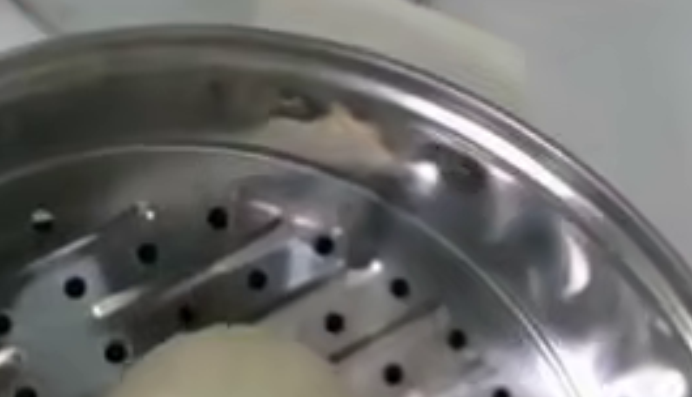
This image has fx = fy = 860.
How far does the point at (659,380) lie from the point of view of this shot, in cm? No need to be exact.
Roughly 23 centimeters

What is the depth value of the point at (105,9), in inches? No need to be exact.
Roughly 17 inches

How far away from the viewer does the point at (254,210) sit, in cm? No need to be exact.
Roughly 27 centimeters

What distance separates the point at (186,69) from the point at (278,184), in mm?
Roughly 64 millimeters

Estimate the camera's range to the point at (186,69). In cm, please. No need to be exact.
Roughly 22 centimeters

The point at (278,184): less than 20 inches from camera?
Yep

